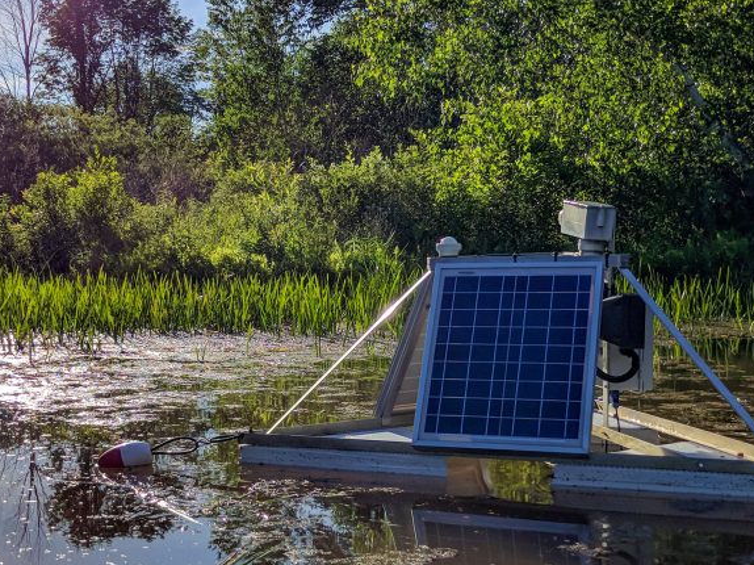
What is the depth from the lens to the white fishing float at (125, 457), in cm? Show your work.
Edges: (97, 458), (153, 455)
True size across the line of sight ≈ 31.2 cm
Apparent size = √((153 - 97)² + (458 - 455)²) = 56 px
Focal length ≈ 1210 px
Depth = focal length × true size / apparent size = 1210 × 31.2 / 56 = 674.1 cm
